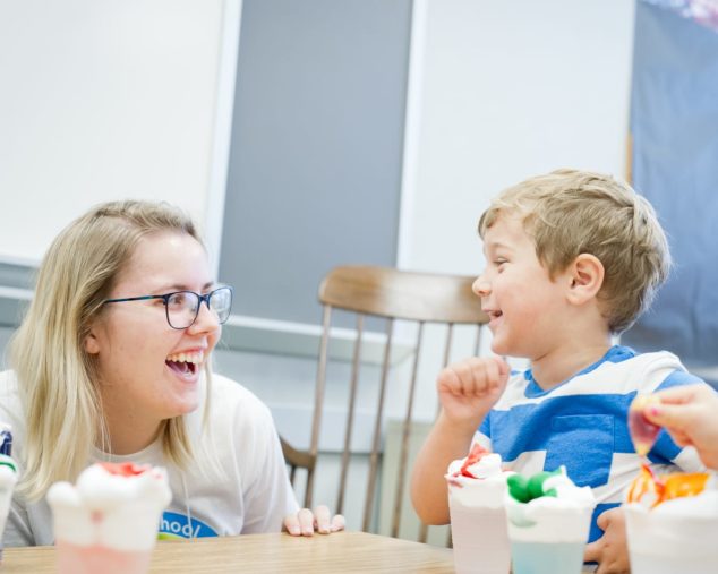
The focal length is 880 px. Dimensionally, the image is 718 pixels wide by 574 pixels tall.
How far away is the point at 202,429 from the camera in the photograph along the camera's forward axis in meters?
1.36

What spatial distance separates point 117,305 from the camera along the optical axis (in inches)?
50.0

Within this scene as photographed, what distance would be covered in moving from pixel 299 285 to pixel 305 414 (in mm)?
340

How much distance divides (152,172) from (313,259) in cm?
50

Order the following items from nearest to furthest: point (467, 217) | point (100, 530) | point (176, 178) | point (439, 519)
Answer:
point (100, 530), point (439, 519), point (176, 178), point (467, 217)

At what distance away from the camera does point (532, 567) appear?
2.19ft

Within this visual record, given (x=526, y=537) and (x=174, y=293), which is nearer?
(x=526, y=537)

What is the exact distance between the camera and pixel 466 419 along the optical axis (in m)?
1.14

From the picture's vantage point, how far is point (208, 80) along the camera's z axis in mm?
2156

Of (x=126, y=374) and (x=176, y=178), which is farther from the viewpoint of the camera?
(x=176, y=178)

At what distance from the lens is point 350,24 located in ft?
7.86

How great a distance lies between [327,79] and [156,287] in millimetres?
1250

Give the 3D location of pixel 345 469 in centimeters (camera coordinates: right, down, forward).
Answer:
(-3, 41, 196)

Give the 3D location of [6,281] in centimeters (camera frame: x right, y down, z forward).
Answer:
(-75, -1, 186)

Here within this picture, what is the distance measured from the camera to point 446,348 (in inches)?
80.7

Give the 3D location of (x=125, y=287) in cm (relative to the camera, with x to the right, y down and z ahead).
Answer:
(-34, 0, 127)

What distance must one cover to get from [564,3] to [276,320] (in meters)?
1.45

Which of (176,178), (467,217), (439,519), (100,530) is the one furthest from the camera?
(467,217)

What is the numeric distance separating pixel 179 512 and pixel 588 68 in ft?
7.13

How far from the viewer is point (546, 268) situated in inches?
49.5

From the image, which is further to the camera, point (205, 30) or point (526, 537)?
point (205, 30)

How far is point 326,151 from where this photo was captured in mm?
2369

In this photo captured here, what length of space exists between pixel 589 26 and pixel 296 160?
3.99ft
